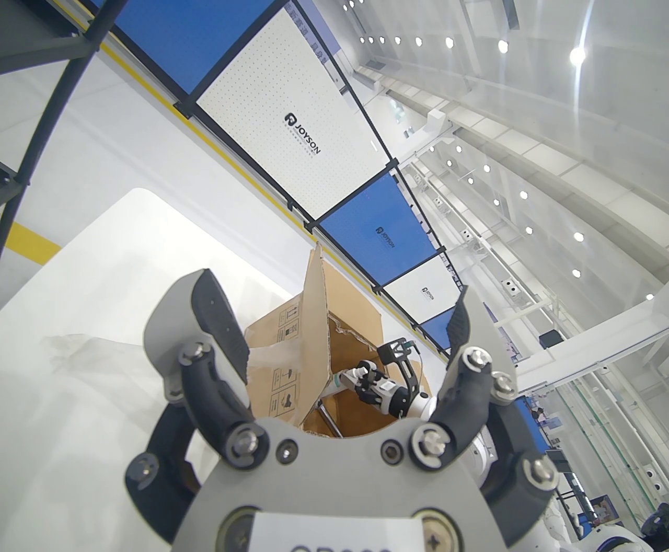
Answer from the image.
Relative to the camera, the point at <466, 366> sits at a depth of 0.08 meters.
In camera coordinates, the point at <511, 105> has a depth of 5.39 meters.
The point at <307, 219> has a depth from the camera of 2.70 meters.
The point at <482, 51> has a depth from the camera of 5.14 meters.
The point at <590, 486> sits 4.27 meters from the camera.
